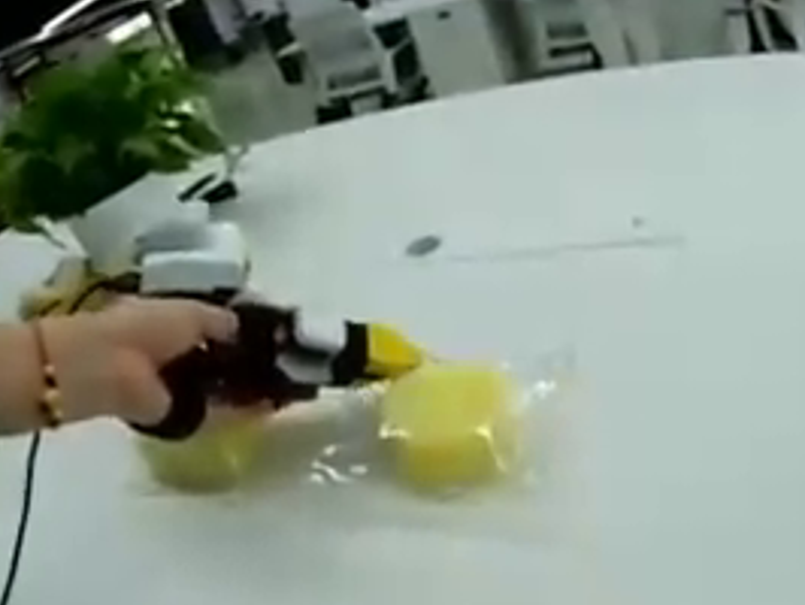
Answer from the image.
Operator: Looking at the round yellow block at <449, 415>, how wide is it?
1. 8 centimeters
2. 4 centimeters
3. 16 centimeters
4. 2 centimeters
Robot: 1
